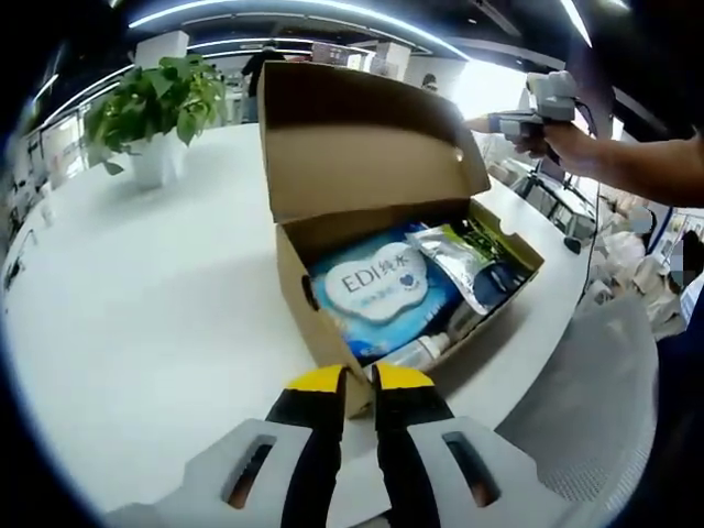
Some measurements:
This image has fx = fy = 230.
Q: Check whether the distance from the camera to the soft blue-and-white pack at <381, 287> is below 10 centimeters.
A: no
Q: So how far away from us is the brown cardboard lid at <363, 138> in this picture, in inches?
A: 9.2 inches
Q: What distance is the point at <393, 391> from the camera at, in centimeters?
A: 8.1 centimeters
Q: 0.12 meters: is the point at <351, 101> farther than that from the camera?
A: yes
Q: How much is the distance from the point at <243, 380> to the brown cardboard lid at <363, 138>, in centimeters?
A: 27.3 centimeters
